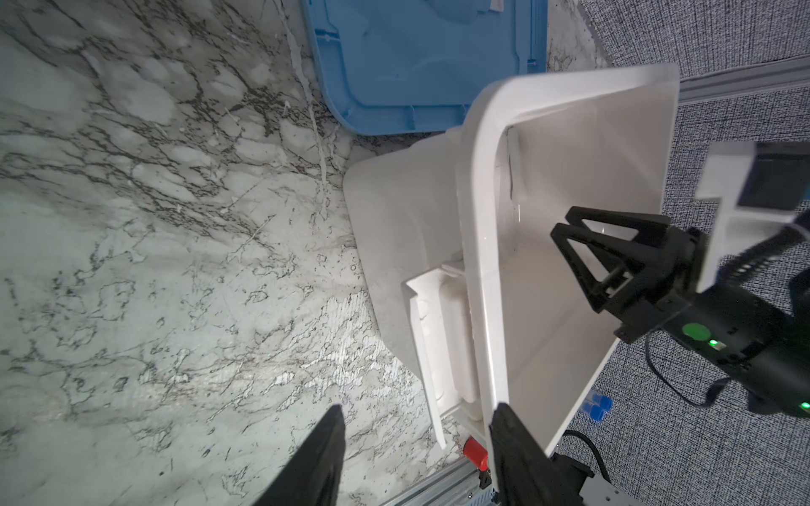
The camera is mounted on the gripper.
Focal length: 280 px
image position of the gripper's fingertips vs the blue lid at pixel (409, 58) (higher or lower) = Lower.
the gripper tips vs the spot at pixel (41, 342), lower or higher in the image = Lower.
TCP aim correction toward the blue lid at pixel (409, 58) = Left by 0cm; up by 13cm.
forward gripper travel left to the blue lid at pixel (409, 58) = 26cm.
